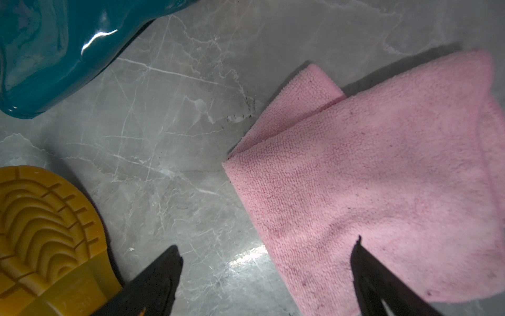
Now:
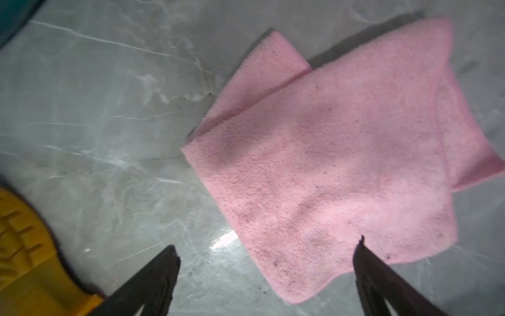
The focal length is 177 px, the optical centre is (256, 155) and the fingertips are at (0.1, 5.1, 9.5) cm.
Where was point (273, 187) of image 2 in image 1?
[304, 205]
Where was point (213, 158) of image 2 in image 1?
[251, 173]
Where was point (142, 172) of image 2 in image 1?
[185, 182]
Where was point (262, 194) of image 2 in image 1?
[293, 211]
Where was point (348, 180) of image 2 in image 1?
[382, 204]
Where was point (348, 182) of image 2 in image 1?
[382, 206]
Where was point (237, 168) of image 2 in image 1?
[271, 184]
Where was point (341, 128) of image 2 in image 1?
[375, 152]
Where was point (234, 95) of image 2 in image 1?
[272, 118]
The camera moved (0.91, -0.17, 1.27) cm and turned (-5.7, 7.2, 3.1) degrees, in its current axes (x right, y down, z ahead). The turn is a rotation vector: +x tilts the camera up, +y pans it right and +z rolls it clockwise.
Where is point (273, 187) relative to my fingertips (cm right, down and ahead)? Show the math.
Same point in image 1: (304, 205)
Lens distortion: small
Without the rotation = (304, 205) rotated by (5.7, -7.2, -3.1) degrees = (282, 183)
Disparity in x = 282 - 273 = 9 px, too small to triangulate
Depth ~ 12.0 cm
Right of the camera ~ 1.1 cm
Down from the camera ~ 2.0 cm
From the fingertips = (right, down, depth) - fingertips = (1.1, 2.0, 12.0) - (0.1, 5.1, 9.5) = (1.0, -3.1, 2.5) cm
If I closed now, would that point be between the fingertips? no
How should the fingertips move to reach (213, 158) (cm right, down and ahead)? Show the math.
Same point in image 1: (251, 173)
Lens distortion: small
Without the rotation = (251, 173) rotated by (5.7, -7.2, -3.1) degrees = (229, 156)
Disparity in x = 229 - 213 = 16 px
Pixels from centre = 229 - 256 = -27 px
Depth = (focal length * move right - pixels from centre * move ahead) / disparity = (177 * 0.91 - (-27) * 1.27) / 16 = (161.07 - (-34.29)) / 16 = 195.36 / 16 = 12.2 cm
Right of the camera = (x - centre x) * depth / focal length = (213 - 256) * 12.2 / 177 = -3.0 cm
Down from the camera = (y - centre y) * depth / focal length = (158 - 155) * 12.2 / 177 = 0.2 cm
From the fingertips = (right, down, depth) - fingertips = (-3.0, 0.2, 12.2) - (0.1, 5.1, 9.5) = (-3.1, -4.9, 2.7) cm
If I closed now, would that point be between the fingertips? no
